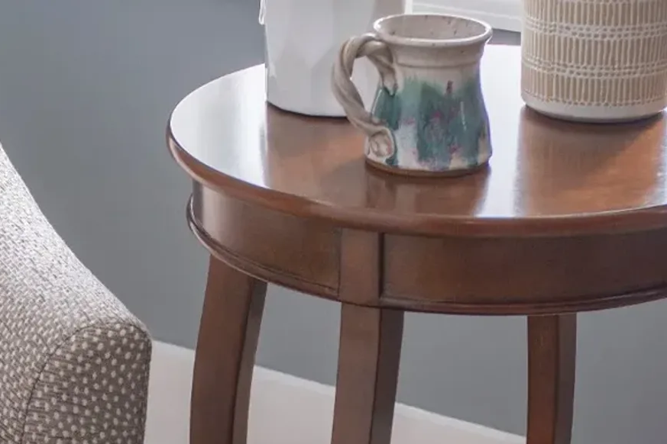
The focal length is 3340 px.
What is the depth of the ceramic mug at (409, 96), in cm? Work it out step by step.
Edge pixels: (411, 14), (411, 173)
True size ≈ 12.6 cm
Size in pixels = 173 − 14 = 159 px
Distance = focal length × true size / size in pixels = 3340 × 12.6 / 159 = 264.7 cm
